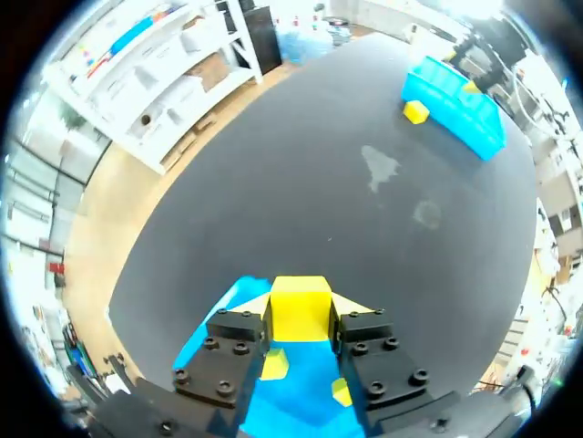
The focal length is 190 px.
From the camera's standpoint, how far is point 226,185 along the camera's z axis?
0.263 m

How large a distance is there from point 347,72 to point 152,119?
3.887ft

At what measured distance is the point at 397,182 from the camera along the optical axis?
0.788 ft

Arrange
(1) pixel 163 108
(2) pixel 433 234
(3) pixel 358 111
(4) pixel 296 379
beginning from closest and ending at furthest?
(4) pixel 296 379, (2) pixel 433 234, (3) pixel 358 111, (1) pixel 163 108

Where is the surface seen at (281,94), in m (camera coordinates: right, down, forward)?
(-0.036, -0.242, 0.302)

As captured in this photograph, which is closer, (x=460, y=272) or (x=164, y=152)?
(x=460, y=272)

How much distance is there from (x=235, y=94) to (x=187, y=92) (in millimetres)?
527

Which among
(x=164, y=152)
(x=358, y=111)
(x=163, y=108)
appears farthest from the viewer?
(x=164, y=152)

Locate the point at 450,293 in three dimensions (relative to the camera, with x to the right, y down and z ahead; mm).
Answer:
(211, 99, 195)

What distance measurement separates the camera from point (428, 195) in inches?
9.12

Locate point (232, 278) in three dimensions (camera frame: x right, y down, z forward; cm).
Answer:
(-8.7, 7.2, 22.9)

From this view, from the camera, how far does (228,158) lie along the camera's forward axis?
27.5cm

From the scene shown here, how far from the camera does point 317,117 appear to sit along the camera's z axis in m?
0.280

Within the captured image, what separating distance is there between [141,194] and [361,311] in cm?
171.4

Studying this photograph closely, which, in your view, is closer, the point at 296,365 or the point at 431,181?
the point at 296,365

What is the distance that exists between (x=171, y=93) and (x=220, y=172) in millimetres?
1258

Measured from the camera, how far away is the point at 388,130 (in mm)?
264

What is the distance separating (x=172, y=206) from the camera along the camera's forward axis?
0.871ft

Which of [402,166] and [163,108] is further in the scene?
[163,108]

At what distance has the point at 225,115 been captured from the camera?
124.5 cm

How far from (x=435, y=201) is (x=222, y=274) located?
31.6cm

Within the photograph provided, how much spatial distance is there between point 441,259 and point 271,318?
23.7 cm

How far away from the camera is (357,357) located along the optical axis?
5.7 centimetres
